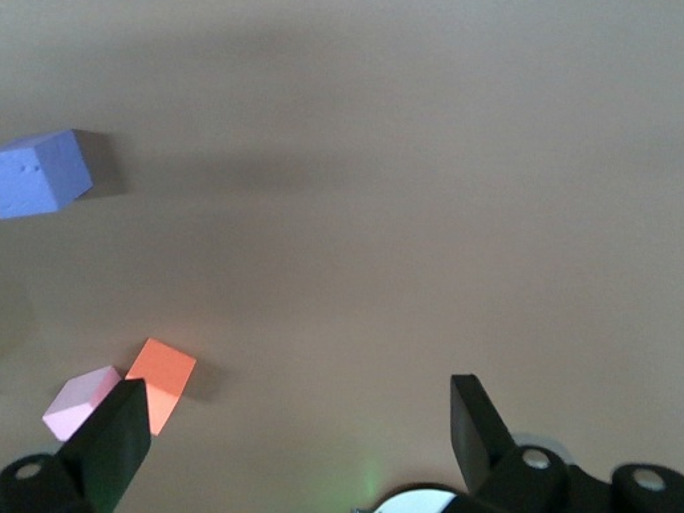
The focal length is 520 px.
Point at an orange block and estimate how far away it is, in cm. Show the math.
Position in the image: (162, 366)
Edge pixels: (127, 373), (178, 398)
Span in pixels = sqrt((178 - 127)^2 + (398 - 373)^2) = 57 px
Actual span: about 5.9 cm
Distance from the camera = focal length * actual span / span in pixels = 520 * 5.9 / 57 = 53.8 cm
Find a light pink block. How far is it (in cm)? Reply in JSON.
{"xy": [83, 392], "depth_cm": 57.2}
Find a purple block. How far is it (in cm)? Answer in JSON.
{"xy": [32, 174], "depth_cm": 44.0}
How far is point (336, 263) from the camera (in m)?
0.525
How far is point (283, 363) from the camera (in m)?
0.584
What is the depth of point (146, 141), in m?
0.487
